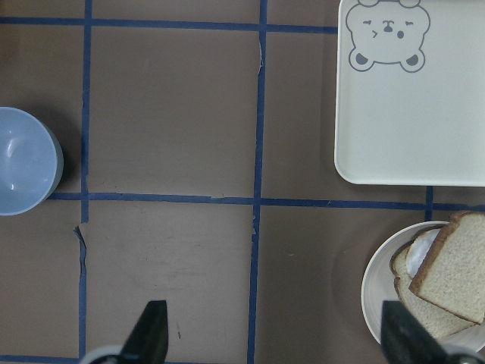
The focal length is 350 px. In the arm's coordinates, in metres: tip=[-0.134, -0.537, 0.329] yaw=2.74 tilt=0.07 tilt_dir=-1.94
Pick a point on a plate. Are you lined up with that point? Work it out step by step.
Plate: pixel (377, 282)
Going straight down, the gripper lands at: (254, 215)
Gap right in the image ≈ 0.173 m
Gap up in the image ≈ -0.095 m
Image right, in the arm's axes = (cos(yaw), sin(yaw)) = (cos(2.74), sin(2.74)) = (-0.920, 0.391)
Image up, in the arm's axes = (-sin(yaw), cos(yaw)) = (-0.391, -0.920)
Move = gap right × image right + gap up × image up = 0.173 × (-0.920, 0.391) + (-0.095) × (-0.391, -0.920) = (-0.122, 0.155) m
Goal = tip + move = (-0.134, -0.537) + (-0.122, 0.155) = (-0.256, -0.382) m
Length of the move = √((-0.122)² + 0.155²) = 0.197 m
Lined up (within 0.02 m)? 0.197 ≥ 0.02, so no
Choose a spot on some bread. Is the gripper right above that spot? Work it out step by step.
Bread: pixel (449, 280)
Going straight down, the gripper lands at: (254, 215)
Gap right in the image ≈ 0.251 m
Gap up in the image ≈ -0.080 m
Image right, in the arm's axes = (cos(yaw), sin(yaw)) = (cos(2.74), sin(2.74)) = (-0.920, 0.391)
Image up, in the arm's axes = (-sin(yaw), cos(yaw)) = (-0.391, -0.920)
Move = gap right × image right + gap up × image up = 0.251 × (-0.920, 0.391) + (-0.080) × (-0.391, -0.920) = (-0.200, 0.172) m
Goal = tip + move = (-0.134, -0.537) + (-0.200, 0.172) = (-0.334, -0.365) m
Length of the move = √((-0.200)² + 0.172²) = 0.264 m
Lined up (within 0.02 m)? 0.264 ≥ 0.02, so no
